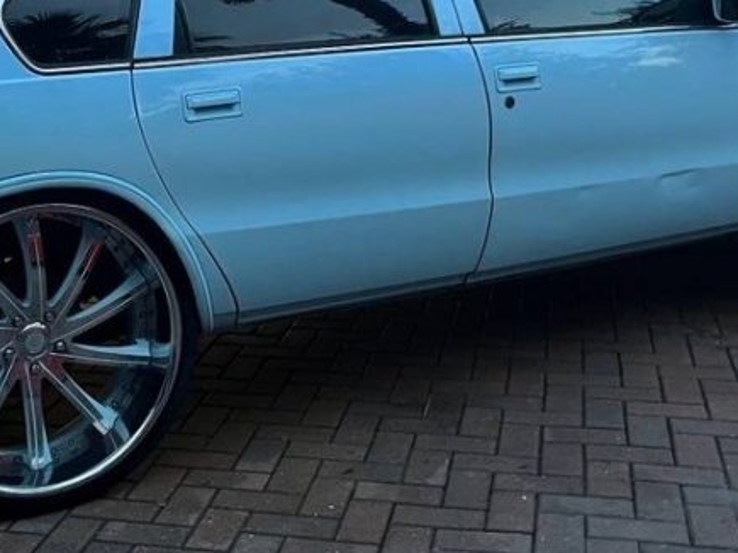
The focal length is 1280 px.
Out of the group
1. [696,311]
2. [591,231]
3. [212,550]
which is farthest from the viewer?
[696,311]

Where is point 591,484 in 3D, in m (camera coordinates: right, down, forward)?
(0.56, 0.53, 3.46)

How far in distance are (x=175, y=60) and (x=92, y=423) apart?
966 millimetres

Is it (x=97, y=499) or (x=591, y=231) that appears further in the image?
(x=591, y=231)

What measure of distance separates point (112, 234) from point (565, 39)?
1.55m

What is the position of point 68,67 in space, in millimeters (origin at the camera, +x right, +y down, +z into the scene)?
(-744, -518, 3090)

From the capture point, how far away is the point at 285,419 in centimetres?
388

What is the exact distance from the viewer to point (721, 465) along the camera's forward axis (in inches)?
141

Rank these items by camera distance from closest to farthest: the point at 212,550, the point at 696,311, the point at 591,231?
the point at 212,550 → the point at 591,231 → the point at 696,311

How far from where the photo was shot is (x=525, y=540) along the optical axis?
124 inches

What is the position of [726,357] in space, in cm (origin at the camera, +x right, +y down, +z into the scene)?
(115, 25, 439)

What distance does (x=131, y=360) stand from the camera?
3304 mm

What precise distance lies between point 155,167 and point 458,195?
95cm

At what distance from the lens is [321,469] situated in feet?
11.6

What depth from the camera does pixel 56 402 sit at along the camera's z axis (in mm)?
3743

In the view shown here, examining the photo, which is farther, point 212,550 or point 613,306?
point 613,306

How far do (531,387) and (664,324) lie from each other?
0.82 m

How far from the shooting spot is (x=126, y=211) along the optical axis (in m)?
3.18

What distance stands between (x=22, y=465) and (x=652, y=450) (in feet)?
5.57

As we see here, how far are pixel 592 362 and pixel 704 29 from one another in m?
1.14

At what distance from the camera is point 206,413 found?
155 inches

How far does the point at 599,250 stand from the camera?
412cm

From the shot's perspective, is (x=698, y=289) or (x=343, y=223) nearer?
(x=343, y=223)
